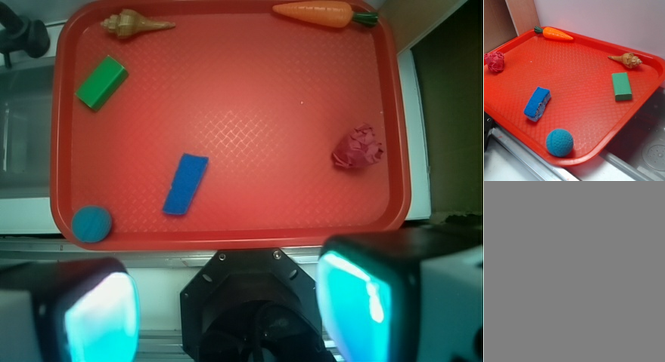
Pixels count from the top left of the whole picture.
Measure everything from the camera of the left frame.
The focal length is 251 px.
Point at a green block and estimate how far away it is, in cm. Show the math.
Position in the image: (101, 83)
Edge pixels: (85, 103), (119, 64)
Size in the image = √((119 - 85)² + (103 - 64)²) = 52 px
Actual size ≈ 5.9 cm
Distance from the camera = focal length × actual size / size in the image = 251 × 5.9 / 52 = 28.5 cm
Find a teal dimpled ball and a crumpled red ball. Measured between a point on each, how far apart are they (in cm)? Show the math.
Teal dimpled ball: at (93, 223), depth ≈ 25.7 cm
Crumpled red ball: at (358, 148), depth ≈ 25.7 cm
Offset across the image ≈ 29.0 cm
Depth offset = 25.7 - 25.7 = 0.0 cm
Total distance = √(offset across the image² + depth offset²) = √(29.0² + 0.0²) = 29.0 cm
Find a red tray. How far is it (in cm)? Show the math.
Position in the image: (227, 227)
Edge pixels: (52, 125), (404, 125)
Size in the image = 404 - 52 = 352 px
Actual size ≈ 40.3 cm
Distance from the camera = focal length × actual size / size in the image = 251 × 40.3 / 352 = 28.7 cm
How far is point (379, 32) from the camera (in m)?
0.295
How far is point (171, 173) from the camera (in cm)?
28.1
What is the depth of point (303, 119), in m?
0.288
